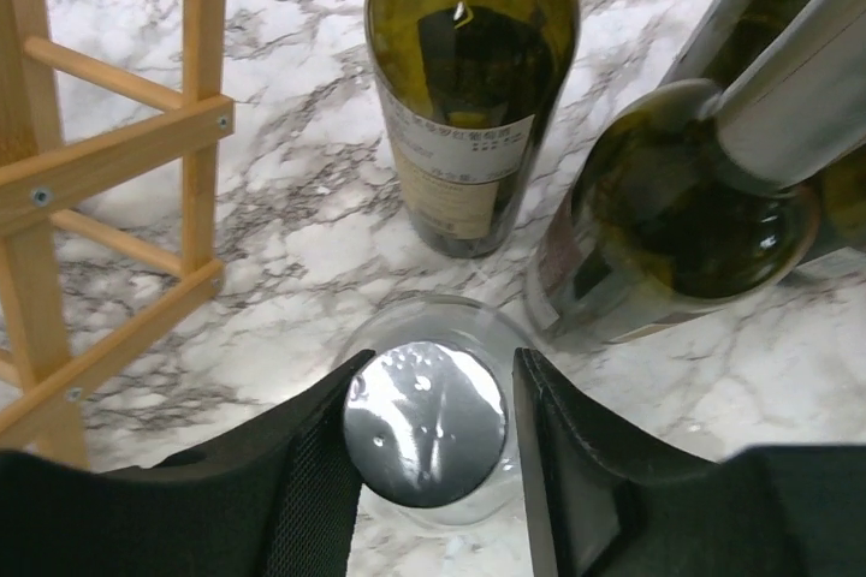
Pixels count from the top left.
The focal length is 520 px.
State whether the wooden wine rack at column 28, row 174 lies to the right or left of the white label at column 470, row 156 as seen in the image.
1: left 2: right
1
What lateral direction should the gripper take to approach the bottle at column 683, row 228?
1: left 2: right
2
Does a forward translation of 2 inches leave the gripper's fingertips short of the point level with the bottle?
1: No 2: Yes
1
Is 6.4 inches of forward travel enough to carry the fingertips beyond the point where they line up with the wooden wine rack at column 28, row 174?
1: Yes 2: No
1
